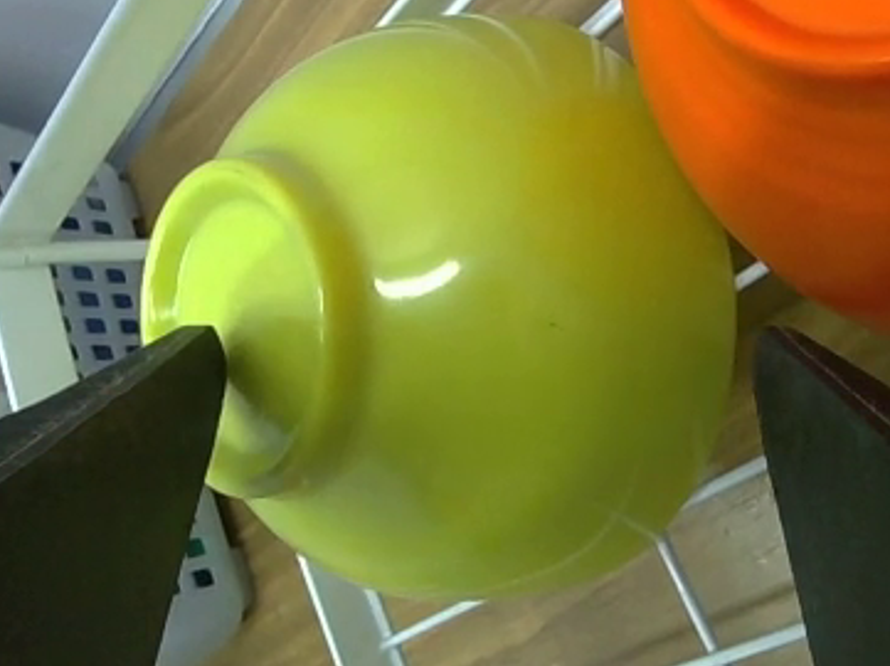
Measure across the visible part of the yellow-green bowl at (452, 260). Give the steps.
Actual size ≈ 9.2 cm
Edge pixels: (333, 50), (563, 582)
Size in the image = √((563 - 333)² + (582 - 50)²) = 580 px
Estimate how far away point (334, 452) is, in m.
0.14
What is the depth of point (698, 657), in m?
0.21
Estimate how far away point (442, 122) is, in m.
0.14
